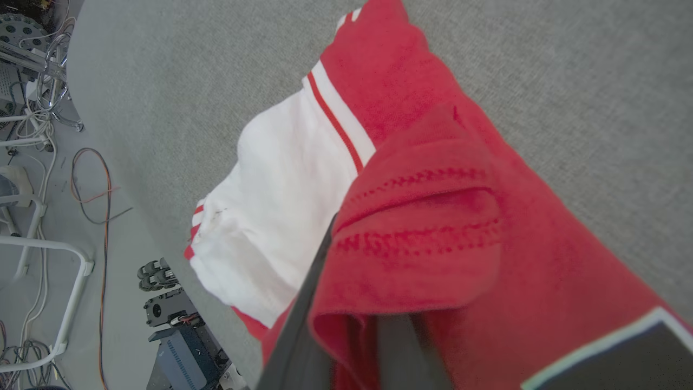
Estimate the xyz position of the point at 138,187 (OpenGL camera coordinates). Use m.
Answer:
(-0.177, 0.005, -0.224)

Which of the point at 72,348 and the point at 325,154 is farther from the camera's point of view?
the point at 72,348

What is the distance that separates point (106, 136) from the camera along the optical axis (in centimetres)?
25.2

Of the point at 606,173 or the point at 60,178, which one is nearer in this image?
the point at 606,173

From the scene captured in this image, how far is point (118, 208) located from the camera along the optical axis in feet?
2.702

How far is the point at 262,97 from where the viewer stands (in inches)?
6.07

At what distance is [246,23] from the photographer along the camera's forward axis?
0.160m

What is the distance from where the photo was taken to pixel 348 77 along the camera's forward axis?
4.79 inches

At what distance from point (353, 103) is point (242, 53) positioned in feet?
0.296

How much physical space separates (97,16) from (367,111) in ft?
1.142

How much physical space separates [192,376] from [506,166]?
0.595 meters

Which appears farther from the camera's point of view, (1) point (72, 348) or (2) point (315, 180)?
(1) point (72, 348)

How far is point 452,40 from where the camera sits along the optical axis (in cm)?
11.7

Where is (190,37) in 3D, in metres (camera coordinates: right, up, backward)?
(-0.110, 0.110, -0.185)

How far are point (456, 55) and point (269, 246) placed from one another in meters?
0.123

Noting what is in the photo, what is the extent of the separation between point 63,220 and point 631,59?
148.3cm

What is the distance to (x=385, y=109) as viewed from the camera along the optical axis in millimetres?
115

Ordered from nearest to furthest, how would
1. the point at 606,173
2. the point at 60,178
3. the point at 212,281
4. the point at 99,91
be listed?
the point at 606,173 → the point at 212,281 → the point at 99,91 → the point at 60,178

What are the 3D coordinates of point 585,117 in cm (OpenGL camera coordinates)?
(8.7, 2.7, -9.3)

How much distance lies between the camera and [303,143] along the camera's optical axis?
0.418 ft

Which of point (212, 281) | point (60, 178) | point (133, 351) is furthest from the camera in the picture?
point (60, 178)

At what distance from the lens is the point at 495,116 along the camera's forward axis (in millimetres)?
108

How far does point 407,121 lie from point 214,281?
0.396ft
